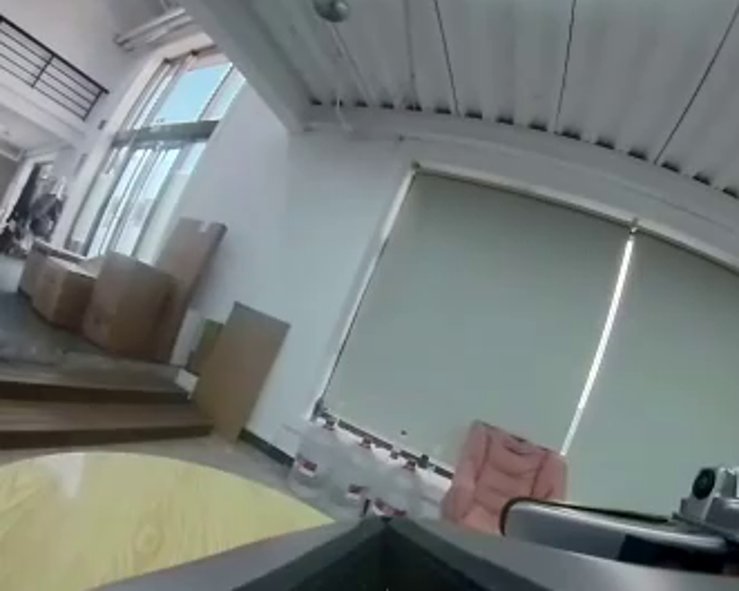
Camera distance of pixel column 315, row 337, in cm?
about 236.0 cm
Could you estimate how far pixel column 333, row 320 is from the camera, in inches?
about 92.9 in
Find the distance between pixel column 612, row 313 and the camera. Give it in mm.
about 1962 mm
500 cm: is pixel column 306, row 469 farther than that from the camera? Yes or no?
no
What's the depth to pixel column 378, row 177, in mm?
about 2591 mm
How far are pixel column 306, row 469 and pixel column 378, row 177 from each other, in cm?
about 214.2 cm
